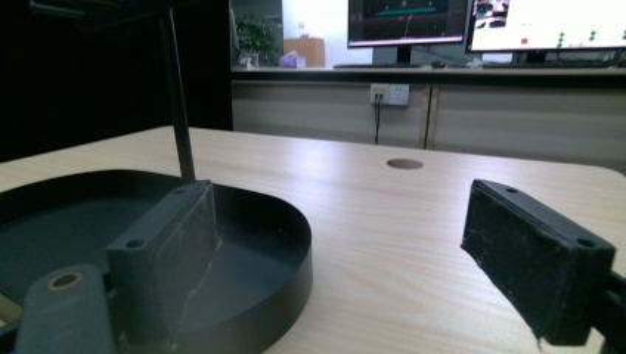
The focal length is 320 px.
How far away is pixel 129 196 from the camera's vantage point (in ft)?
1.104

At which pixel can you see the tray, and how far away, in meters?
(288, 244), 0.246 meters

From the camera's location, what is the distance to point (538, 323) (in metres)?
0.072

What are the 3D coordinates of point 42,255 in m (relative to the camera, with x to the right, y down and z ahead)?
(-0.203, 0.059, 0.238)

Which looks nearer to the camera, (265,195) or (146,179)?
(265,195)

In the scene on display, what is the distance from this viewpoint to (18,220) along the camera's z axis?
0.961 feet

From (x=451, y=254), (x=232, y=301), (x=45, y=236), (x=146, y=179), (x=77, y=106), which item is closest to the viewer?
(x=232, y=301)

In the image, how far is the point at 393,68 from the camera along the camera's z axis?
139.8cm

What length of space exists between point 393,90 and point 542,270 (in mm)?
1412

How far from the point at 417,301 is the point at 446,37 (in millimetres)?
1653

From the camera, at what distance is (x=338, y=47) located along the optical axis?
2042 millimetres

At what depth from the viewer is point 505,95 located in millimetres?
1219

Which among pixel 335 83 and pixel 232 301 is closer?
pixel 232 301

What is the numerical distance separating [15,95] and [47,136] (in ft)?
0.405

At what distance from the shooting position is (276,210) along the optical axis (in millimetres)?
258

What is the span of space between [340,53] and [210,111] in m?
1.050

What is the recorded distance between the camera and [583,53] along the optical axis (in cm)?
133.4

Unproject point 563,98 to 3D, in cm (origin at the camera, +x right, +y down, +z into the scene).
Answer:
(89.4, -28.1, 113.5)
